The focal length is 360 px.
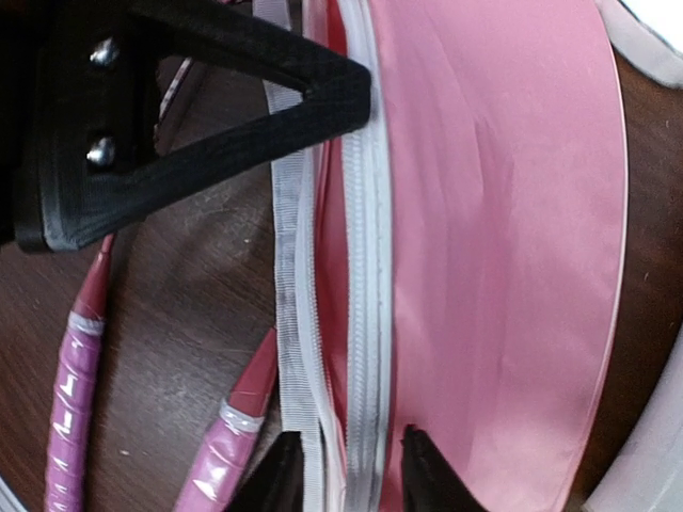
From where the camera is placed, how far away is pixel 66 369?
0.17 m

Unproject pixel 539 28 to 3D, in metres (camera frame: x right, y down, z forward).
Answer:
(0.126, -0.148, 0.182)

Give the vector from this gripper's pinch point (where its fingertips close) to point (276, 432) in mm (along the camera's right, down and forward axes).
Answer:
(-38, 40, 81)

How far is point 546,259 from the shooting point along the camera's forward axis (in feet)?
0.55

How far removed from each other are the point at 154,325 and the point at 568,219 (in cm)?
24.2

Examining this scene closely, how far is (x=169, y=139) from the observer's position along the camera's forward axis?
0.21 metres

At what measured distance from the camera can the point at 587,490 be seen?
0.483 ft

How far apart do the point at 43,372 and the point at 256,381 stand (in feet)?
0.61

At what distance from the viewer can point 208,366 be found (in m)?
0.18

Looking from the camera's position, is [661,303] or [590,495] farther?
[661,303]

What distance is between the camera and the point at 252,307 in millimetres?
187

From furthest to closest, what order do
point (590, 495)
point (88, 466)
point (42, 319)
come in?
point (42, 319), point (88, 466), point (590, 495)

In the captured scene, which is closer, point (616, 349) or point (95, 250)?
point (616, 349)

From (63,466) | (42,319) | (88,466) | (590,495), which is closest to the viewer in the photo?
(590,495)

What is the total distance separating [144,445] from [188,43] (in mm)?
217

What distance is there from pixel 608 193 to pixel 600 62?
0.10 metres

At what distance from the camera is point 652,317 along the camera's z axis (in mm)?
161

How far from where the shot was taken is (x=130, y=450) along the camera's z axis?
0.18m

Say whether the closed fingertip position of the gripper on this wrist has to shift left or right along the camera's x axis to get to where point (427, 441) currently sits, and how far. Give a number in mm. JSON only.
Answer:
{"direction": "right", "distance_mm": 19}

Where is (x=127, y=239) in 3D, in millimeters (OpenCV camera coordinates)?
(-140, -9, 202)

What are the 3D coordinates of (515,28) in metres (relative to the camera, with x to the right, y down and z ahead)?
(0.108, -0.144, 0.182)

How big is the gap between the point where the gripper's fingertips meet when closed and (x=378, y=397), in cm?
1.6

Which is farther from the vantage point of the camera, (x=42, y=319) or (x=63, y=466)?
(x=42, y=319)

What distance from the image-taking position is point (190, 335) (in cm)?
18.7

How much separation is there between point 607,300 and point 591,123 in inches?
4.18

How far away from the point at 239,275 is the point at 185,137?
4.00 inches

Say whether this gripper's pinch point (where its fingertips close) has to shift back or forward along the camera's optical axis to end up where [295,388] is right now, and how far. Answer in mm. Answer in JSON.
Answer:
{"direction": "forward", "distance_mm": 77}
